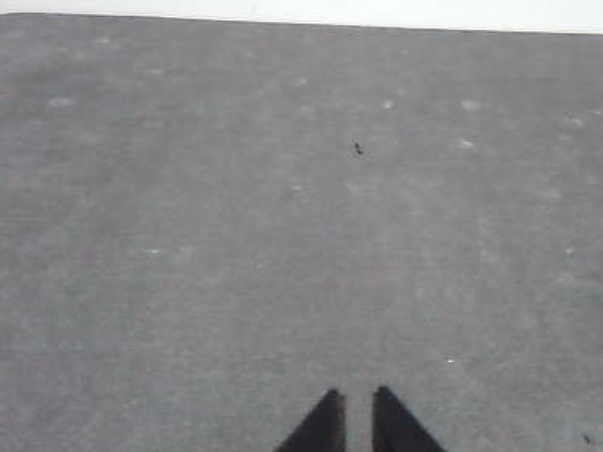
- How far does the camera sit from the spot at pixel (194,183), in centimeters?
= 43.6
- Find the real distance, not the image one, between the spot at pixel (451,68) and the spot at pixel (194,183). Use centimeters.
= 29.1
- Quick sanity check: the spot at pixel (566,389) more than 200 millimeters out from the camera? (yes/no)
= Yes
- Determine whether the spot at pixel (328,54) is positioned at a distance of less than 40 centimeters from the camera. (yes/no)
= No
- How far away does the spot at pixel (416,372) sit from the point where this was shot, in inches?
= 11.8
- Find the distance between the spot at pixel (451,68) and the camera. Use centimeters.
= 62.0
